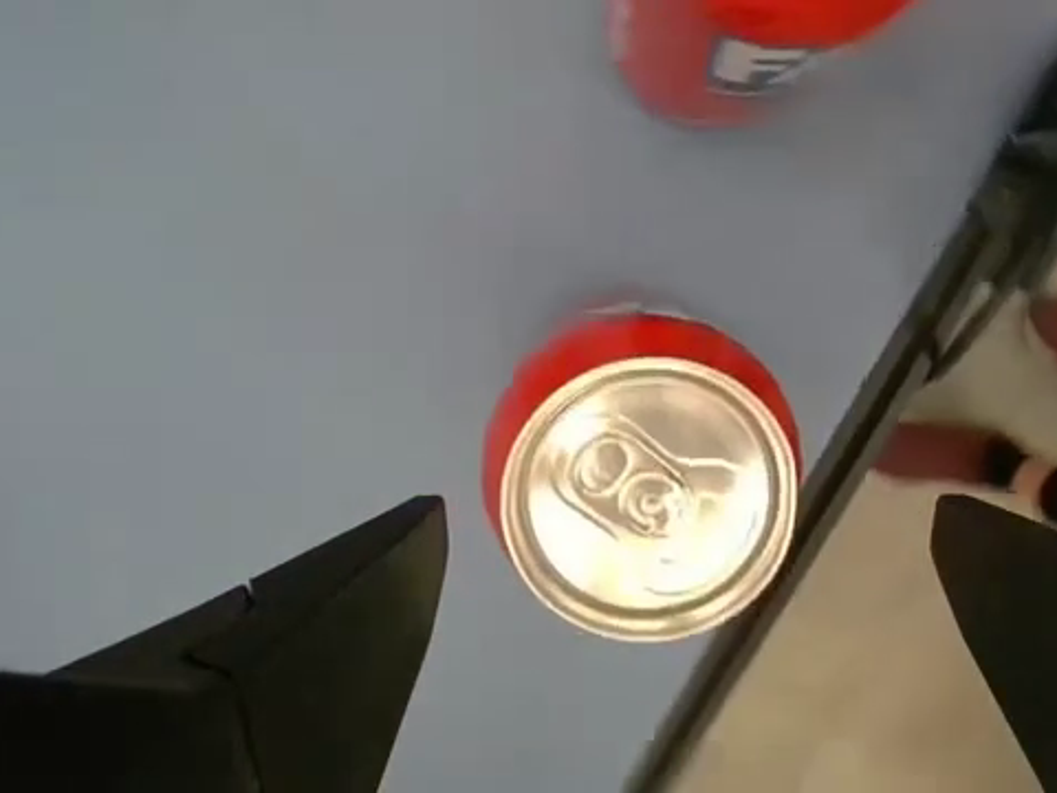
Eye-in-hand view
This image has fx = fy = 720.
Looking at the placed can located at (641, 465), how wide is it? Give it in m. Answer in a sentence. Side to side, the width of the placed can located at (641, 465) is about 0.057 m.
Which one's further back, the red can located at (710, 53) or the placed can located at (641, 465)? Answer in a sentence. Of the red can located at (710, 53) and the placed can located at (641, 465), the more distant from the viewpoint is the red can.
